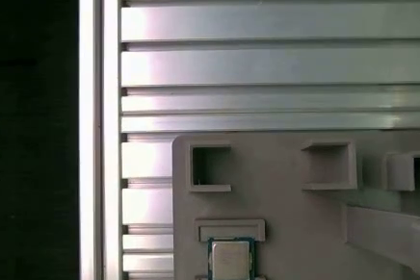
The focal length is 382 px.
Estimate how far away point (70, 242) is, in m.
1.183
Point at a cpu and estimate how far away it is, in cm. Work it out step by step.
Pixel: (229, 260)
Endpoints: (209, 260), (254, 260)
Apparent size = 254 - 209 = 45 px
Actual size ≈ 3.7 cm
Depth = focal length · actual size / apparent size = 382 · 3.7 / 45 = 31.4 cm
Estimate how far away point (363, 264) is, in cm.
31.9
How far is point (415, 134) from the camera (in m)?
0.324
